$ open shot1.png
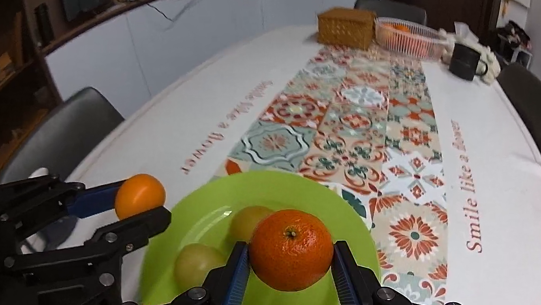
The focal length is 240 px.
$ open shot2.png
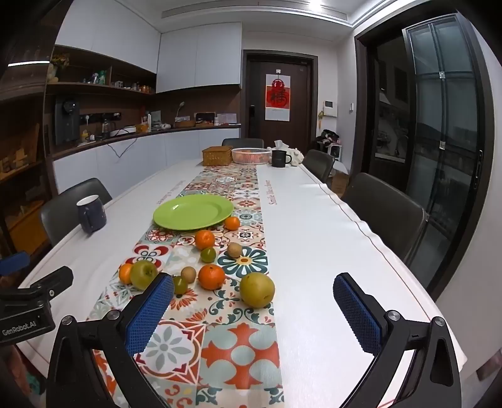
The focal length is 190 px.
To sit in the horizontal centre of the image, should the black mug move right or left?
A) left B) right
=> B)
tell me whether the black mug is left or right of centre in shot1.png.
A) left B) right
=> B)
